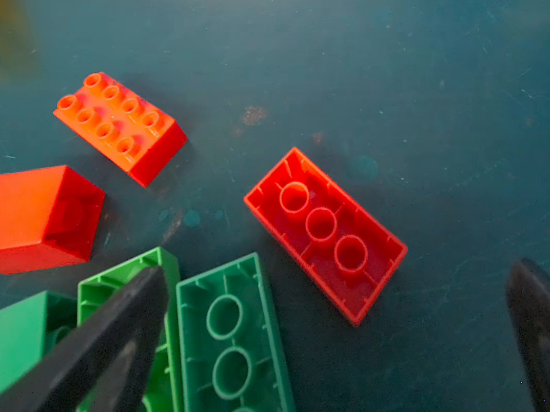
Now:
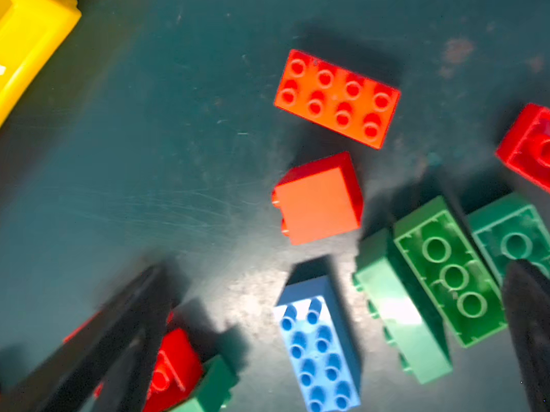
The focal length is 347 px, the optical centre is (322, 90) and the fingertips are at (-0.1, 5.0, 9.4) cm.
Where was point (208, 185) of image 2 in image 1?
out of view
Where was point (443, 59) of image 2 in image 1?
[238, 120]
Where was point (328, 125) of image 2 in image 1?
[87, 137]
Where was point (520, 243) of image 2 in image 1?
[234, 314]
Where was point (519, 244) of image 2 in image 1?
[233, 316]
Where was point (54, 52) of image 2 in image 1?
out of view
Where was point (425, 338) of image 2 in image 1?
out of view
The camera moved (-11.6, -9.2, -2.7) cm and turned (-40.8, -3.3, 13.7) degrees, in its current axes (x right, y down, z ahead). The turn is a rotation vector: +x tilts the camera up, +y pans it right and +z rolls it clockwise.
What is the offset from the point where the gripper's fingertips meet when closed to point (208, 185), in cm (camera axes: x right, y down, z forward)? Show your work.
Same point in image 1: out of view, so can't triangulate
Depth by eye ≈ 22.5 cm
Right of the camera ≈ -7.4 cm
Down from the camera ≈ 5.8 cm
Offset = (right, down, depth) − fingertips = (-7.4, 5.8, 22.5) − (-0.1, 5.0, 9.4) = (-7.3, 0.8, 13.1) cm
Between the fingers? no
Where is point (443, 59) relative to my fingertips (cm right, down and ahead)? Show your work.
Same point in image 1: (238, 120)
Lens distortion: small
Without the rotation = (238, 120) rotated by (40.8, 3.3, -13.7) degrees = (222, -133)
Disparity in x = 222 − 443 = -221 px
Pixels from centre = 222 − 322 = -100 px
Depth = (focal length × move right − pixels from centre × move ahead) / disparity = (347 × (-11.6) − (-100) × (-2.7)) / (-221) = (-4025.2 − 270) / (-221) = -4295.2 / (-221) = 19.4 cm
Right of the camera = (x − centre x) × depth / focal length = (443 − 322) × 19.4 / 347 = 6.8 cm
Down from the camera = (y − centre y) × depth / focal length = (59 − 90) × 19.4 / 347 = -1.7 cm
Offset = (right, down, depth) − fingertips = (6.8, -1.7, 19.4) − (-0.1, 5.0, 9.4) = (6.9, -6.7, 10.0) cm
Between the fingers? no
